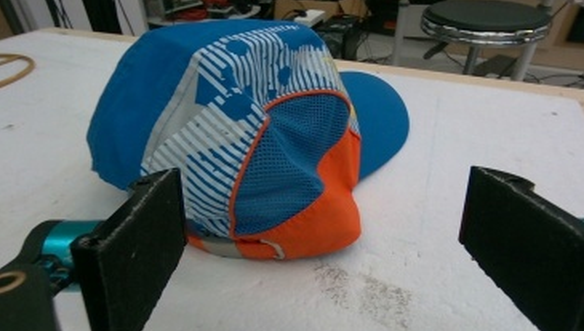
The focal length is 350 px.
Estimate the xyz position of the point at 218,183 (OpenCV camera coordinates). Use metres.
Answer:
(-0.035, 0.008, 0.163)

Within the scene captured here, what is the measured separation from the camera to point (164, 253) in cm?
8.5

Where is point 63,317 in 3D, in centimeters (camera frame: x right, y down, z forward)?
(-11.0, 7.3, 16.3)

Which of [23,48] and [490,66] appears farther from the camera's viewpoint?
[490,66]

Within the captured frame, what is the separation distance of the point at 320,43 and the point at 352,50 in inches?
69.27

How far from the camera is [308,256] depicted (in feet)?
0.630

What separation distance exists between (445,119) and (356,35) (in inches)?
66.07

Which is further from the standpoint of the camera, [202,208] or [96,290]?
[202,208]

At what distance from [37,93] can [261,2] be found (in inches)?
123.06

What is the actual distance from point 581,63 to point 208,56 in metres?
2.615

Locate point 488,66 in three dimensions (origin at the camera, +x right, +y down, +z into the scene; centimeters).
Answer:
(116.9, -59.0, 208.7)

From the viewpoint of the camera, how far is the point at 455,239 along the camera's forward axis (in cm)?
19.9

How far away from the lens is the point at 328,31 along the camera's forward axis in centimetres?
169.9

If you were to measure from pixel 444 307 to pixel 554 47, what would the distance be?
2520 millimetres

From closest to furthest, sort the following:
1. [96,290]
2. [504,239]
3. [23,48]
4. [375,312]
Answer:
[96,290], [504,239], [375,312], [23,48]

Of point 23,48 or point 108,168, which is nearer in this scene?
point 108,168

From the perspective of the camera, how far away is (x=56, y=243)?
71mm

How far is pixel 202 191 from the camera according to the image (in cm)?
16.6

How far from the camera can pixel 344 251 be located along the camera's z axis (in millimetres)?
194

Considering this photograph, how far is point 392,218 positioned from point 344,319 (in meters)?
0.076

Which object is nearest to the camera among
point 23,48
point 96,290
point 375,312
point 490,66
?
point 96,290

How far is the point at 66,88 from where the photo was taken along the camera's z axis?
391 millimetres

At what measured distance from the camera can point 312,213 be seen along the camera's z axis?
173mm
